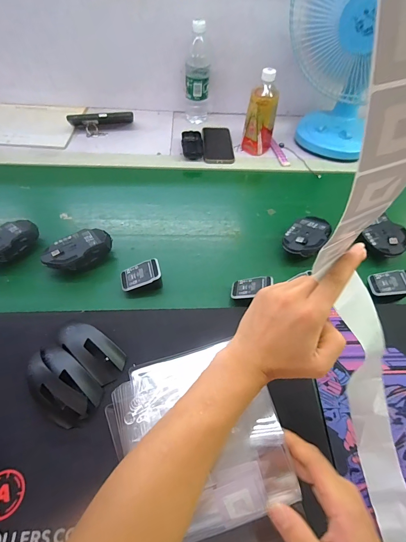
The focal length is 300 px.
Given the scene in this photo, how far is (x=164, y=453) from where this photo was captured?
0.245 meters

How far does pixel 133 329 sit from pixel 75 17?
0.762m

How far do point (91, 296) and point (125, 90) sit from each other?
2.080 feet

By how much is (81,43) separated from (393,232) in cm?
85.0

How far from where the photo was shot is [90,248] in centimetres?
50.8

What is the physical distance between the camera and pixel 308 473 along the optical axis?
0.275 metres

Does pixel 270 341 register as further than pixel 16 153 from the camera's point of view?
No

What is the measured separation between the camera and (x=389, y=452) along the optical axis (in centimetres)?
35.1

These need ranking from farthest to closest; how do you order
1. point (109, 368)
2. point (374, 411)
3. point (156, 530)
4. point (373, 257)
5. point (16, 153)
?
point (16, 153) → point (373, 257) → point (109, 368) → point (374, 411) → point (156, 530)

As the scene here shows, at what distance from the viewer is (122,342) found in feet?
1.441

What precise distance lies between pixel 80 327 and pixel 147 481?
0.253 m

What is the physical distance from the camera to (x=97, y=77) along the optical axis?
2.617 ft

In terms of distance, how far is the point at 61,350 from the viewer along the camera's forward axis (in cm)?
41.5

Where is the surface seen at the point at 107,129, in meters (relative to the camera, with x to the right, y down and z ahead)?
(-0.254, -0.374, 0.787)

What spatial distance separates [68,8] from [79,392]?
84.3 centimetres

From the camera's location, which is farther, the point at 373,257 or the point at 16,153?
the point at 16,153

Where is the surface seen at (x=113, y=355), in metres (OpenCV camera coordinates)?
(-0.129, 0.122, 0.427)

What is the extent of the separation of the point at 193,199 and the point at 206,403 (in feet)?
1.652

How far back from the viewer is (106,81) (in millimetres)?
806

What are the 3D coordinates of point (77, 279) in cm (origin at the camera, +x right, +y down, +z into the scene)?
(-22.3, 1.5, 52.6)

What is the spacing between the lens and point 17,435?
1.264 feet

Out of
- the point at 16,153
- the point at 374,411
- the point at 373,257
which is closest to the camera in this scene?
the point at 374,411

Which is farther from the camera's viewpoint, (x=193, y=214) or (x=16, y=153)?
(x=16, y=153)
